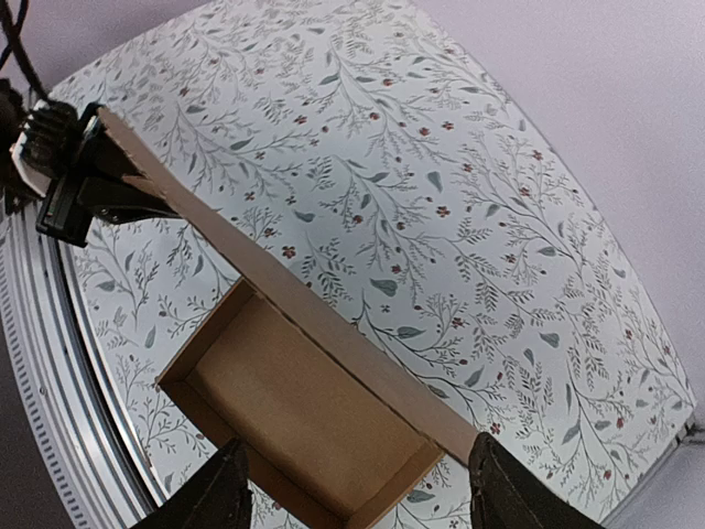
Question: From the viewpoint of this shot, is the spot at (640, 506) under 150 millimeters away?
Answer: No

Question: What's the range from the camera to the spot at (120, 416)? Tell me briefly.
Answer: I'd say 373 millimeters.

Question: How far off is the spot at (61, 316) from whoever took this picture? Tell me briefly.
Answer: Looks like 400 millimeters.

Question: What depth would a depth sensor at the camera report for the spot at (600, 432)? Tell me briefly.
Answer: The depth is 385 millimeters.

